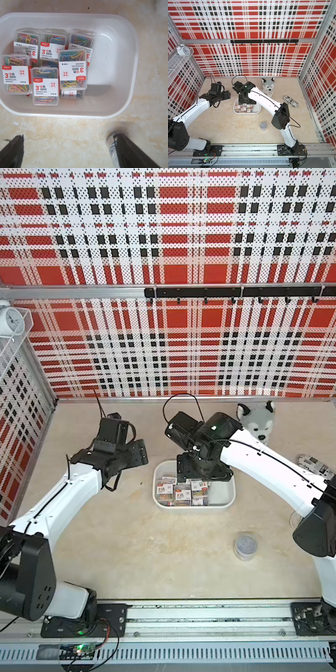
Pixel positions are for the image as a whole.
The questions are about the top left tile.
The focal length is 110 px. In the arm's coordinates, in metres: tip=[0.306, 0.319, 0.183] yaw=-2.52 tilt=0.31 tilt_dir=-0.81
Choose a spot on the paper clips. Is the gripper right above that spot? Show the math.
Paper clips: pixel (45, 85)
Spot straight below the gripper: (72, 94)
Error right in the picture ≈ -0.050 m
Error up in the picture ≈ 0.023 m
Picture right, in the arm's axes = (cos(yaw), sin(yaw)) = (cos(-2.52), sin(-2.52)) = (-0.813, -0.582)
Picture up, in the arm's axes = (-sin(yaw), cos(yaw)) = (0.582, -0.813)
Move = error right × picture right + error up × picture up = -0.050 × (-0.813, -0.582) + 0.023 × (0.582, -0.813) = (0.054, 0.010) m
New position = tip + move = (0.306, 0.319) + (0.054, 0.010) = (0.360, 0.329) m
Distance to move = √(0.054² + 0.010²) = 0.055 m
Lined up (within 0.02 m)? 0.055 ≥ 0.02, so no
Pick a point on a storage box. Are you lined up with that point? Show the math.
Storage box: pixel (130, 63)
Spot straight below the gripper: (72, 94)
Error right in the picture ≈ 0.101 m
Error up in the picture ≈ 0.063 m
Picture right, in the arm's axes = (cos(yaw), sin(yaw)) = (cos(-2.52), sin(-2.52)) = (-0.813, -0.582)
Picture up, in the arm's axes = (-sin(yaw), cos(yaw)) = (0.582, -0.813)
Move = error right × picture right + error up × picture up = 0.101 × (-0.813, -0.582) + 0.063 × (0.582, -0.813) = (-0.045, -0.110) m
New position = tip + move = (0.306, 0.319) + (-0.045, -0.110) = (0.261, 0.209) m
Distance to move = √((-0.045)² + (-0.110)²) = 0.119 m
Lined up (within 0.02 m)? 0.119 ≥ 0.02, so no
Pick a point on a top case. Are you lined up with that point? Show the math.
Top case: pixel (73, 69)
Spot straight below the gripper: (72, 94)
Error right in the picture ≈ 0.001 m
Error up in the picture ≈ 0.052 m
Picture right, in the arm's axes = (cos(yaw), sin(yaw)) = (cos(-2.52), sin(-2.52)) = (-0.813, -0.582)
Picture up, in the arm's axes = (-sin(yaw), cos(yaw)) = (0.582, -0.813)
Move = error right × picture right + error up × picture up = 0.001 × (-0.813, -0.582) + 0.052 × (0.582, -0.813) = (0.029, -0.043) m
New position = tip + move = (0.306, 0.319) + (0.029, -0.043) = (0.335, 0.276) m
Distance to move = √(0.029² + (-0.043)²) = 0.052 m
Lined up (within 0.02 m)? 0.052 ≥ 0.02, so no
